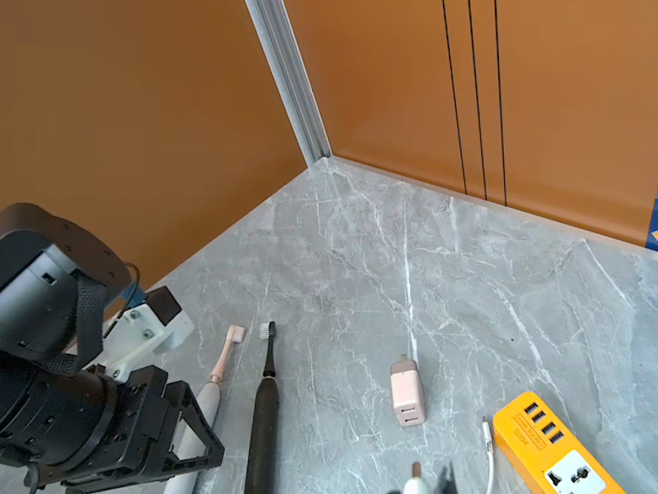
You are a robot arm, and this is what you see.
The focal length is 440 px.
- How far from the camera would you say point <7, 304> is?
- Somewhere near 271 mm.
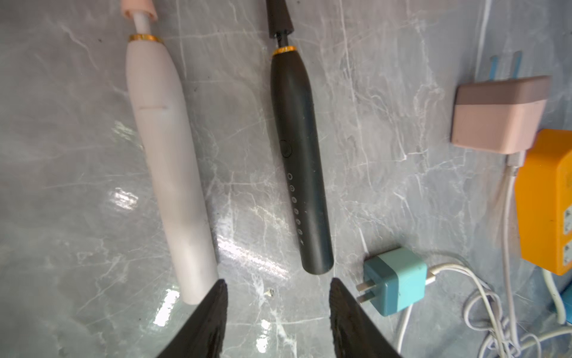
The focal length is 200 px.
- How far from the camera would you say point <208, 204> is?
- Somewhere near 133 mm.
